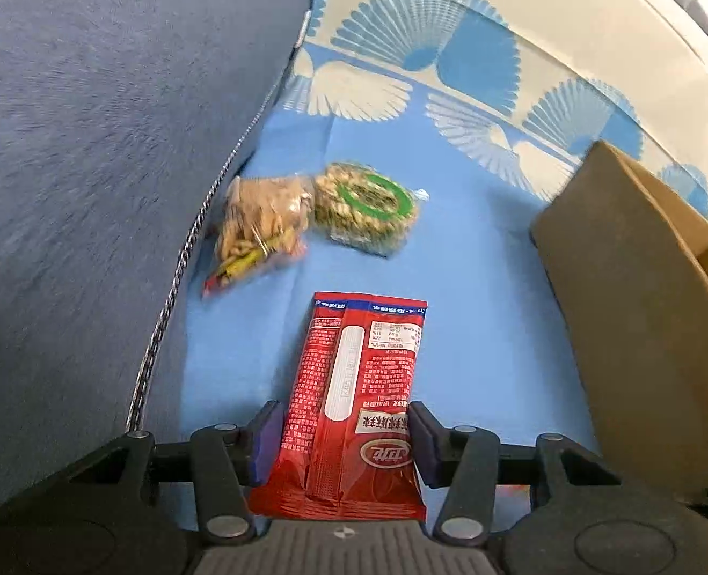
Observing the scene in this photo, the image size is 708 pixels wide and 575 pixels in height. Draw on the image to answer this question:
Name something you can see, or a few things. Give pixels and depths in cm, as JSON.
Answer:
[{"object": "green-ringed biscuit pack", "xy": [365, 207], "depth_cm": 27.2}, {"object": "red packet", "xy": [358, 385], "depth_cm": 15.5}, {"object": "blue patterned sheet", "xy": [476, 289], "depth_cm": 29.9}]

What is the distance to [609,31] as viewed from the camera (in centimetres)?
43.7

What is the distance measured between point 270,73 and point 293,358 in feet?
0.805

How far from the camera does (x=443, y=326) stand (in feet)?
0.850

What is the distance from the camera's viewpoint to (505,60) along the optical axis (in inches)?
18.91

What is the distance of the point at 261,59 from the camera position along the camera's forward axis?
0.245 meters

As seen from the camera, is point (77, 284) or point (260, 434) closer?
point (77, 284)

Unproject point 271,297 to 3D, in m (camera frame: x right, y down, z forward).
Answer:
(-0.048, 0.006, 0.229)

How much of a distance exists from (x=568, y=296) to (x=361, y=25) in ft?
1.377

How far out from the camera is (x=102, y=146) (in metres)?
0.085

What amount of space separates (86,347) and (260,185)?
156 mm

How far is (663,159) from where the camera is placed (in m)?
0.558

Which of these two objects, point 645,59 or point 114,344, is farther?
point 645,59

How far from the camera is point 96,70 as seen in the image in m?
0.083

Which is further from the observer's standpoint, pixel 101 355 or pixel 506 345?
pixel 506 345

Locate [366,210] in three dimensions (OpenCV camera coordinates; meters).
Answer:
(0.008, -0.053, 0.270)

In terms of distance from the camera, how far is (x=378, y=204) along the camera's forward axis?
0.279 meters

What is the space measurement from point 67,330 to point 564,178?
2.090 ft
